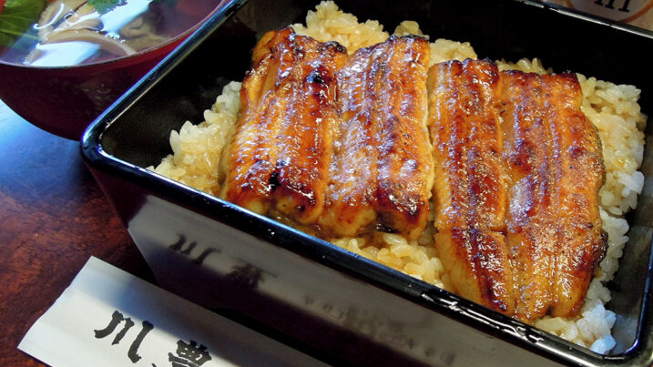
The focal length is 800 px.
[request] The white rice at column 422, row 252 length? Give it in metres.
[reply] Somewhere around 0.160 m.
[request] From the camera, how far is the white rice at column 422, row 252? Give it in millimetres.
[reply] 259 mm from the camera.
